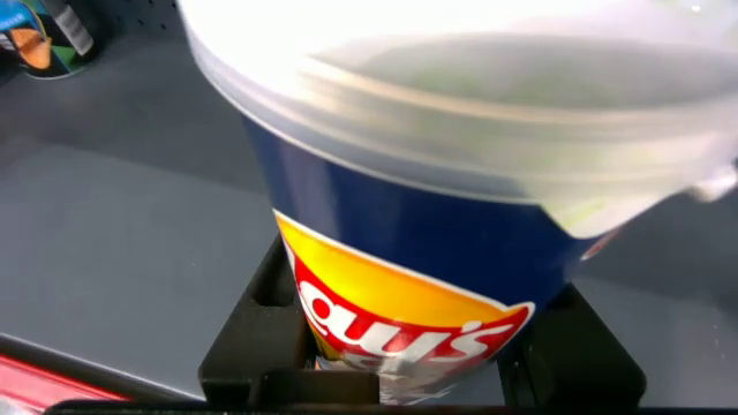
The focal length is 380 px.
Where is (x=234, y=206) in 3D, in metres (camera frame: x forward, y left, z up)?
(0.273, 0.097, 0.001)

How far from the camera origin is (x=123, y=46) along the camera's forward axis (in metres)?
0.377

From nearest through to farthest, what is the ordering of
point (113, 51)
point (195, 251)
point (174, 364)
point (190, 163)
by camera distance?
point (174, 364), point (195, 251), point (190, 163), point (113, 51)

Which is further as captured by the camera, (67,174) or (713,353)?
(67,174)

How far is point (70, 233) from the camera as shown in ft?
0.837

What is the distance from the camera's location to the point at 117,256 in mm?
246

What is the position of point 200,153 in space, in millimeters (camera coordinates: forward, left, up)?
(301, 134, 43)

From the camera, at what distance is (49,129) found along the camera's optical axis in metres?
0.310

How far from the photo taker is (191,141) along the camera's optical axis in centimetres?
30.9

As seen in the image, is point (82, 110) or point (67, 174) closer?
point (67, 174)

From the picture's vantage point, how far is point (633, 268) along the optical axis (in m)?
0.257

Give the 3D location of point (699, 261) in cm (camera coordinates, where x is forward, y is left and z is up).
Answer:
(26.3, -22.7, -3.6)

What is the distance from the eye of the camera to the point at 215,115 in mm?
327

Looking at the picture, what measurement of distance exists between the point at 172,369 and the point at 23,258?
0.132 m

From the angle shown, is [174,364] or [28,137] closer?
[174,364]

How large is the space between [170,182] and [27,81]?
0.639ft

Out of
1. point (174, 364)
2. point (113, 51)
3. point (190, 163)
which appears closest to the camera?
point (174, 364)

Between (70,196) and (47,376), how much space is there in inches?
5.00

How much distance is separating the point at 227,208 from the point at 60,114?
185 millimetres

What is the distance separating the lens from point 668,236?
27.3cm

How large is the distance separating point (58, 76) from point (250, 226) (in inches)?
9.89

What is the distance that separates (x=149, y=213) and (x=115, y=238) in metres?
0.025

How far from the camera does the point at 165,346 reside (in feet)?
0.703
